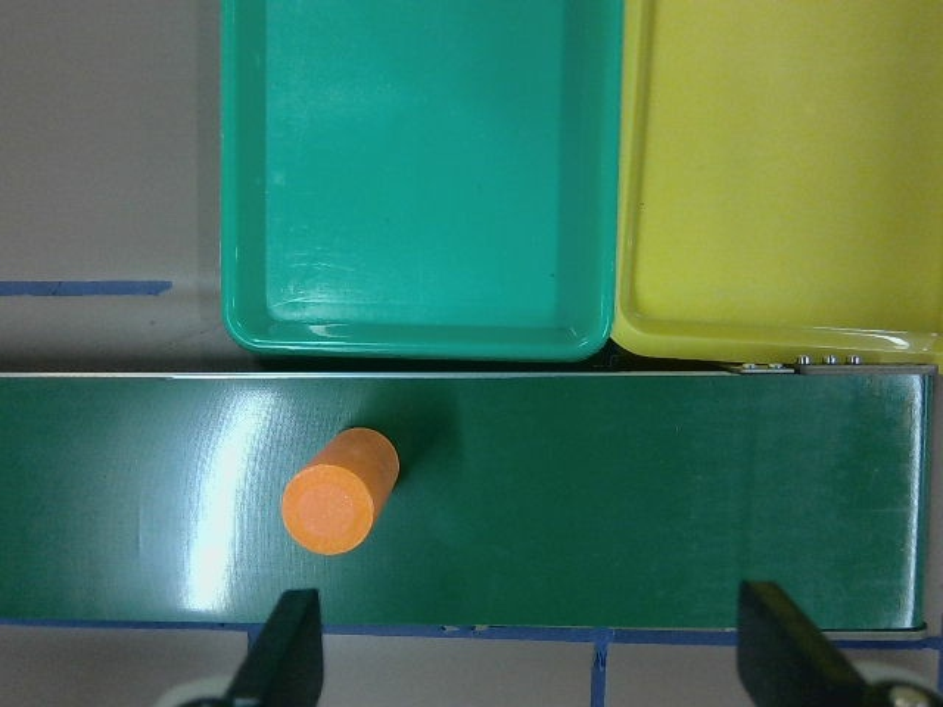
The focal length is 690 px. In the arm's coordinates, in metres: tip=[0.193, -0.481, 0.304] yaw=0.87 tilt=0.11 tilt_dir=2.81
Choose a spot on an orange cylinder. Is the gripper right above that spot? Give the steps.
Orange cylinder: pixel (332, 501)
Going straight down, the gripper lands at: (513, 449)
Gap right in the picture ≈ -0.081 m
Gap up in the picture ≈ -0.007 m
Picture right, in the arm's axes = (cos(yaw), sin(yaw)) = (cos(0.87), sin(0.87)) = (0.645, 0.764)
Picture up, in the arm's axes = (-sin(yaw), cos(yaw)) = (-0.764, 0.645)
Move = gap right × picture right + gap up × picture up = -0.081 × (0.645, 0.764) + (-0.007) × (-0.764, 0.645) = (-0.047, -0.066) m
Target = tip + move = (0.193, -0.481) + (-0.047, -0.066) = (0.146, -0.547) m
Length of the move = √((-0.047)² + (-0.066)²) = 0.081 m
Lined up (within 0.02 m)? 0.081 ≥ 0.02, so no
